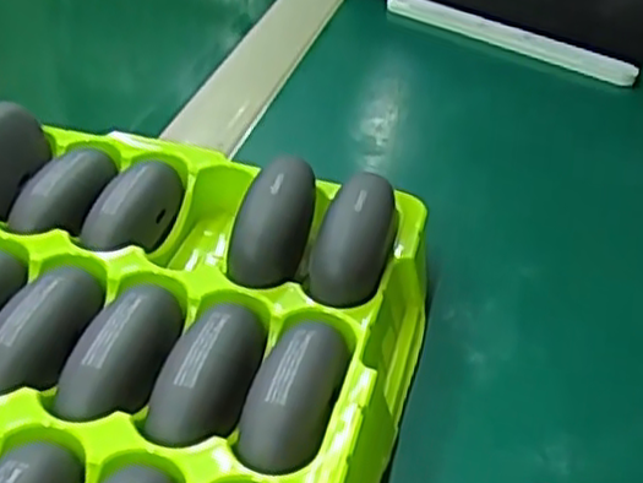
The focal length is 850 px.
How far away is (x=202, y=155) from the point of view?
0.378 meters

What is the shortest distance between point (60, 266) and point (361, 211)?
113mm

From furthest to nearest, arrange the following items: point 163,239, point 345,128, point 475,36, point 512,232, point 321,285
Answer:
point 345,128, point 475,36, point 512,232, point 163,239, point 321,285

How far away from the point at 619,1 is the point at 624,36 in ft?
0.077

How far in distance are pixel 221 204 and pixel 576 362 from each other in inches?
6.57

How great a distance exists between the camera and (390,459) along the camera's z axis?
282mm

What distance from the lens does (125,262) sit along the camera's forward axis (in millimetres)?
317

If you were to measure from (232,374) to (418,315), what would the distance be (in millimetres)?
93

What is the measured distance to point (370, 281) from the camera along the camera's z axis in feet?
1.028

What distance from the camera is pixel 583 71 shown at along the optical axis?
21.38 inches

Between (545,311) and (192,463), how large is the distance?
0.177m

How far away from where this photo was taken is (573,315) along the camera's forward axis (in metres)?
0.361

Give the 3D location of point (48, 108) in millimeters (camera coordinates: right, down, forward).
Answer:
(-306, -149, 966)

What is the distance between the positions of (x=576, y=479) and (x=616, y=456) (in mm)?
19

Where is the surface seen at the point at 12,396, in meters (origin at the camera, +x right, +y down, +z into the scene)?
(-0.093, 0.047, 0.261)

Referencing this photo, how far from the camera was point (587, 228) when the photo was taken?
1.411ft

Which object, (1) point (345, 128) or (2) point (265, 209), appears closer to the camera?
(2) point (265, 209)

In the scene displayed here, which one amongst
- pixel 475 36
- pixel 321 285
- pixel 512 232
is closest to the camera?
pixel 321 285

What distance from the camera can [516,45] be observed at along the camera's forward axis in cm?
55.9

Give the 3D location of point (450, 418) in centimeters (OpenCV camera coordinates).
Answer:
(4.7, 6.4, 30.8)

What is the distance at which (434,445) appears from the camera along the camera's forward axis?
11.73 inches

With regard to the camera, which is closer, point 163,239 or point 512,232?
point 163,239

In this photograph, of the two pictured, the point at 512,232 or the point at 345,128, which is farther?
the point at 345,128
